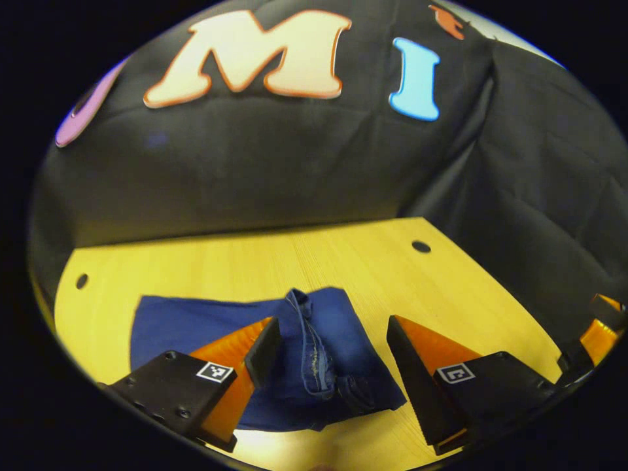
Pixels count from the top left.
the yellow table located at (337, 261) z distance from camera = 40.3cm.
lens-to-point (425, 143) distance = 40.1cm.
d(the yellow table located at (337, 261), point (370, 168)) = 23.1cm.
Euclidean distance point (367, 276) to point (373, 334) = 13.4cm.
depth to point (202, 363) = 7.0cm.
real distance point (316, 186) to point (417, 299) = 30.9cm.
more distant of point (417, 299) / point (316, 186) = Point (316, 186).
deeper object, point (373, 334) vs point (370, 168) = Point (370, 168).
